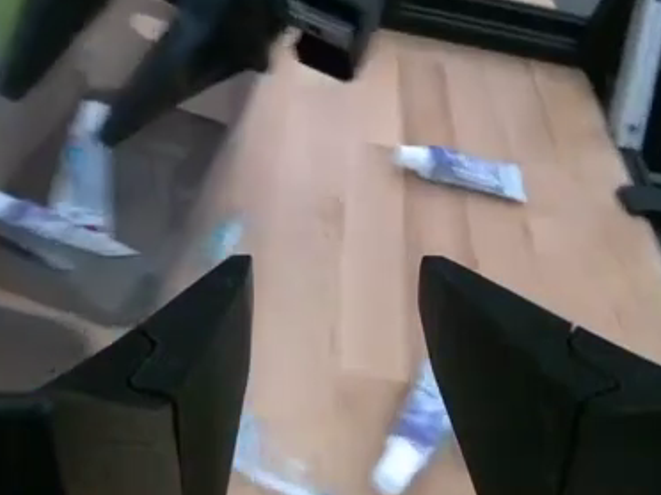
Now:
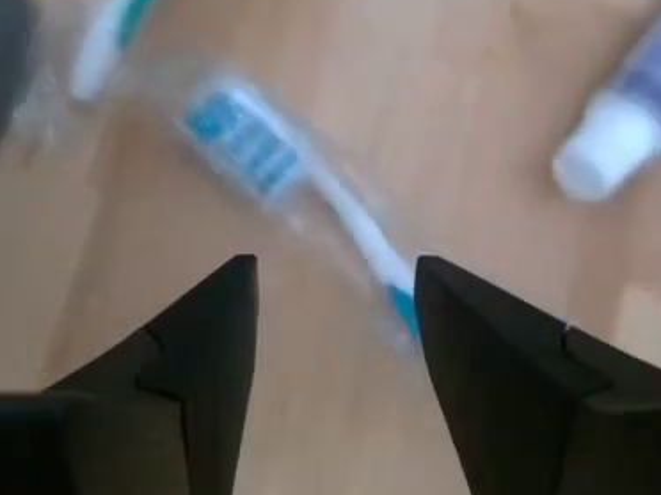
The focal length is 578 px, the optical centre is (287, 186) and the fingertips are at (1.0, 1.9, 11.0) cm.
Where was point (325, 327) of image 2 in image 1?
out of view
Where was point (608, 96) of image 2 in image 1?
[391, 437]
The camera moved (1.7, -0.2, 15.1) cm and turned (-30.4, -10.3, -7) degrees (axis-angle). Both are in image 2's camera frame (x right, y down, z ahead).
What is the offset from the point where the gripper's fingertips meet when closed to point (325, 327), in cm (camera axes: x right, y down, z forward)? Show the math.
In image 1: out of view, so can't triangulate
Estimated depth ≈ 14.4 cm
Right of the camera = (x - centre x) × depth / focal length = (325 - 287) × 14.4 / 578 = 0.9 cm
Down from the camera = (y - centre y) × depth / focal length = (327 - 186) × 14.4 / 578 = 3.5 cm
From the fingertips = (right, down, depth) - fingertips = (0.9, 3.5, 14.4) - (1.0, 1.9, 11.0) = (-0.1, 1.6, 3.4) cm
If I closed now, would that point be between the fingertips? no
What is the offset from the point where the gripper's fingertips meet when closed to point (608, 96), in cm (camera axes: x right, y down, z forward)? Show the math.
In image 1: (391, 437)
Lens distortion: small
With the camera's turn undone = (391, 437) rotated by (30.4, 10.3, 7) degrees = (479, 136)
Disparity in x = 479 - 608 = -129 px
Pixels from centre = 479 - 287 = 192 px
Depth = (focal length × move right - pixels from centre × move ahead) / disparity = (578 × 1.7 - 192 × 15.1) / (-129) = (982.6 - 2899.2) / (-129) = -1916.6 / (-129) = 14.9 cm
Right of the camera = (x - centre x) × depth / focal length = (608 - 287) × 14.9 / 578 = 8.3 cm
Down from the camera = (y - centre y) × depth / focal length = (96 - 186) × 14.9 / 578 = -2.3 cm
From the fingertips = (right, down, depth) - fingertips = (8.3, -2.3, 14.9) - (1.0, 1.9, 11.0) = (7.3, -4.2, 3.9) cm
If I closed now, would that point be between the fingertips? no
